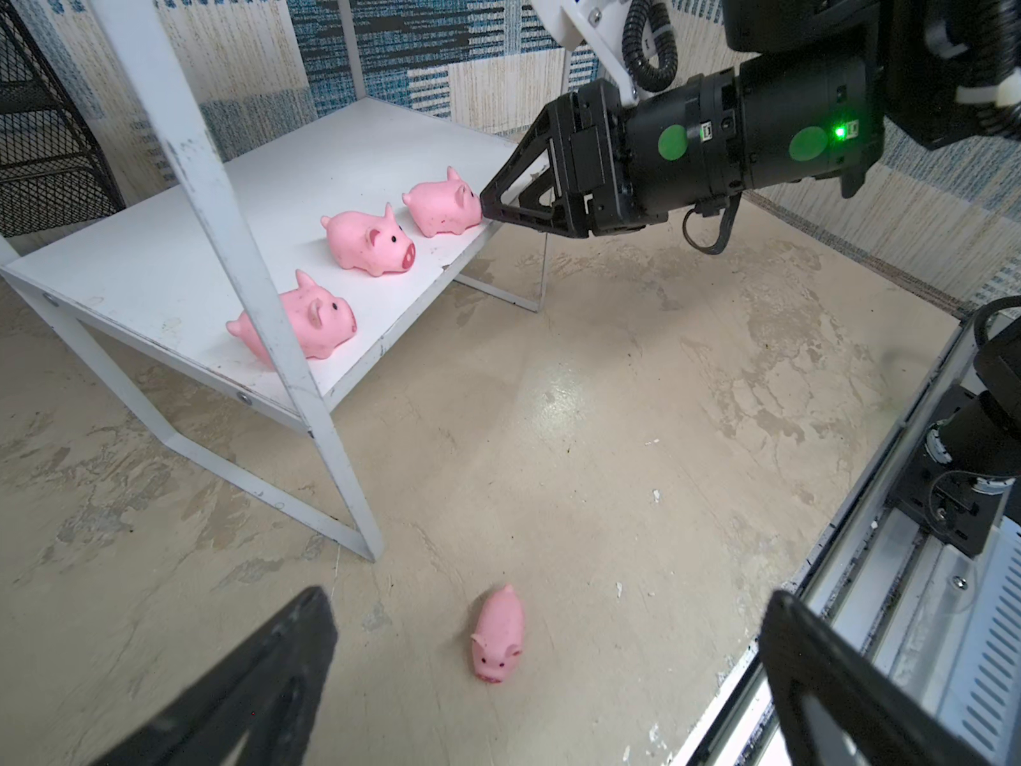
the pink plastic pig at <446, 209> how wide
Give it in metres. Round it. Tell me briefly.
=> Measured across, the pink plastic pig at <446, 209> comes to 0.04 meters.
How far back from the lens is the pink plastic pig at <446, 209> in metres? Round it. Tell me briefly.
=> Looking through the camera, the pink plastic pig at <446, 209> is about 0.27 meters away.
